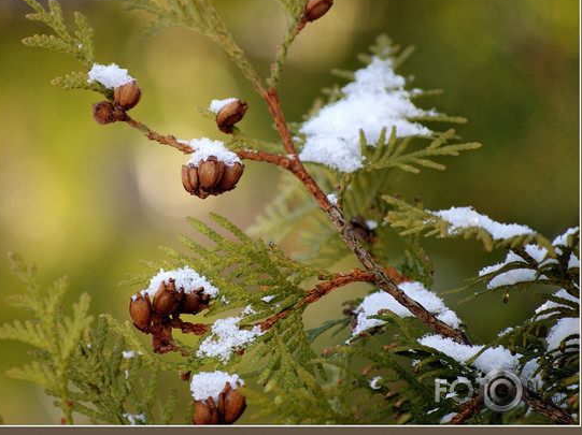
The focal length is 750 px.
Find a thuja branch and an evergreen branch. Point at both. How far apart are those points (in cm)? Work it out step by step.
Thuja branch: at (345, 227), depth ≈ 13.4 cm
Evergreen branch: at (449, 230), depth ≈ 11.7 cm
Gap across the image ≈ 1.3 cm
Depth gap = 13.4 - 11.7 = 1.7 cm
Distance = sqrt(gap across the image^2 + depth gap^2) = sqrt(1.3^2 + 1.7^2) = 2.1 cm
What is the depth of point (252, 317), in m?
0.131
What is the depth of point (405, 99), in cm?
17.0
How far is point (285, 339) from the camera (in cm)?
13.1
